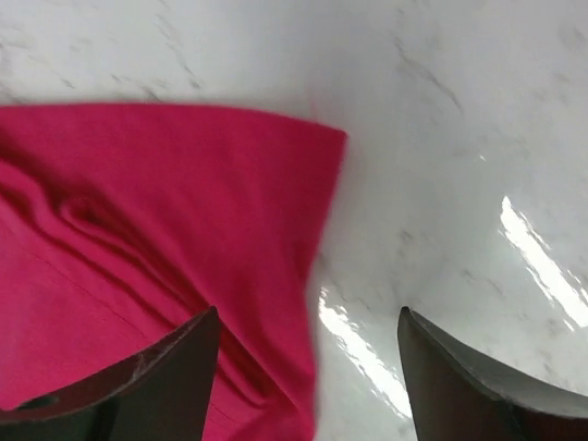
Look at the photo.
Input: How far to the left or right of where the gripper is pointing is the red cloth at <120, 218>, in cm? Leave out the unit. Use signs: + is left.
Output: 7.2
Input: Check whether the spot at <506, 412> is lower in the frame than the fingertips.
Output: yes
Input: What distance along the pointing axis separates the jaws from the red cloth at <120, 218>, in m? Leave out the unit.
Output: 0.039
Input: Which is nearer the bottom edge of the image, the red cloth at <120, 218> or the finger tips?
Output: the finger tips
